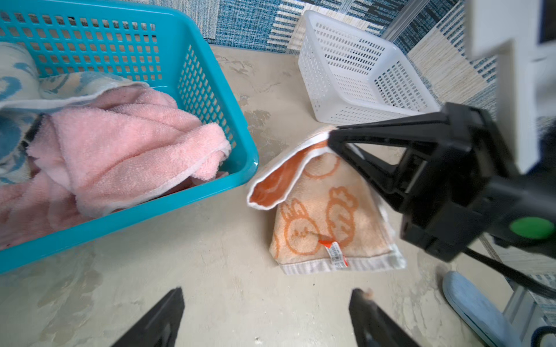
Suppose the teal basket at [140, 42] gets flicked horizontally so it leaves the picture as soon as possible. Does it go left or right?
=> left
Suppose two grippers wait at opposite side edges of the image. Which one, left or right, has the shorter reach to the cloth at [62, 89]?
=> left
